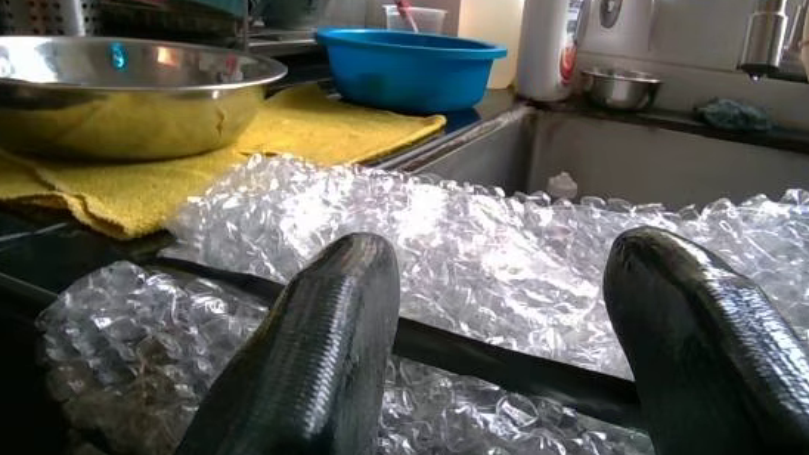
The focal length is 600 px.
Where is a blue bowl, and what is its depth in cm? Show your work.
Location: (378, 81)
Opposite edges: (331, 64), (487, 80)
Span in the image = sqrt((487 - 331)**2 + (80 - 64)**2) = 157 px
Physical span ~ 12.9 cm
Depth = focal length * physical span / span in the image = 600 * 12.9 / 157 = 49.3 cm
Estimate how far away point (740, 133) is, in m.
0.55
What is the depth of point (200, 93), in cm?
28.9
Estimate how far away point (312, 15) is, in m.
0.63
